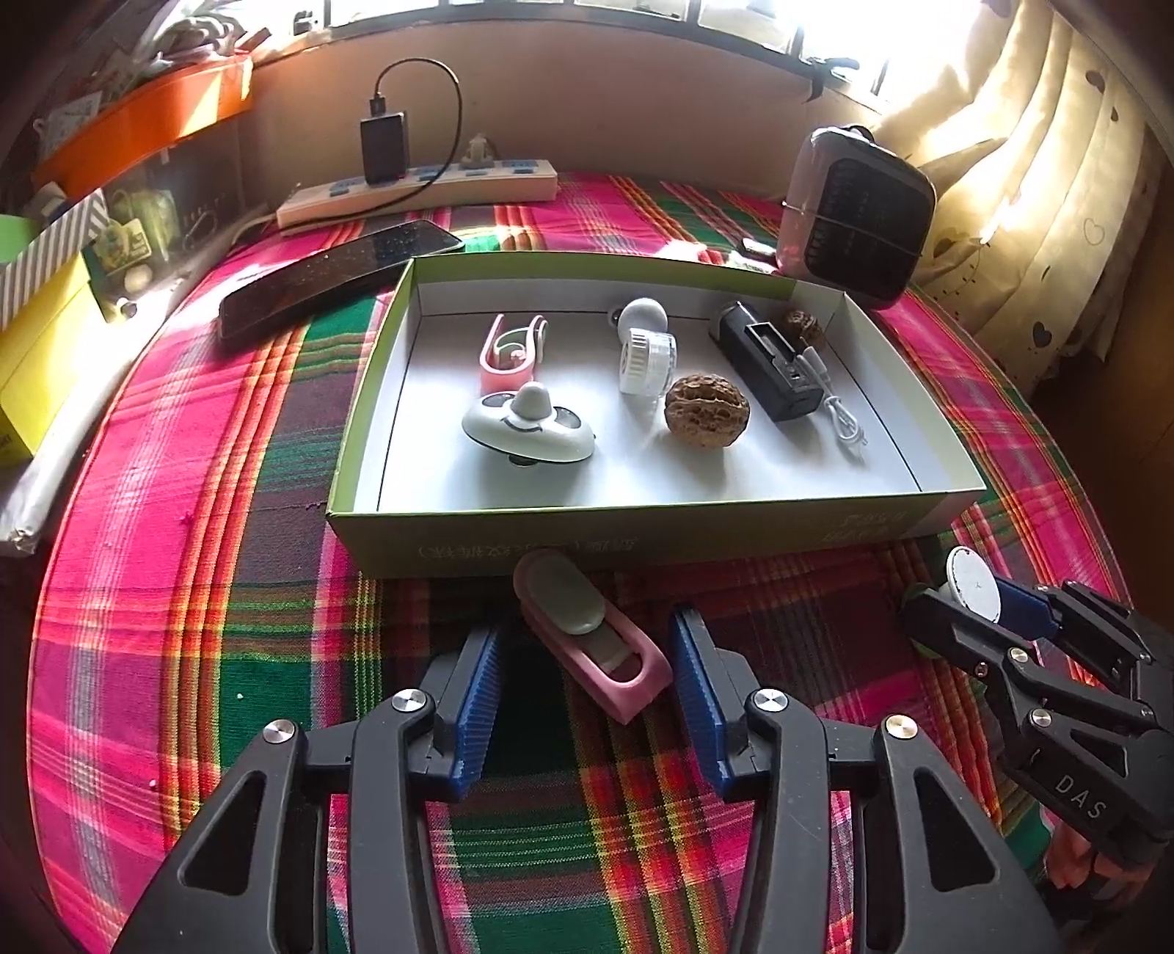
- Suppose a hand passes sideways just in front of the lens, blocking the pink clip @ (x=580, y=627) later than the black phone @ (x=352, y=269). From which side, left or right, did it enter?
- left
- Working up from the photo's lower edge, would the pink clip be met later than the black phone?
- no
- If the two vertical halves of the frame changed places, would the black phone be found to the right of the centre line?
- yes
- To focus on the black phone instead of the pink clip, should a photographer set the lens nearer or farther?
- farther
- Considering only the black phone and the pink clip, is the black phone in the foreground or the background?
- the background
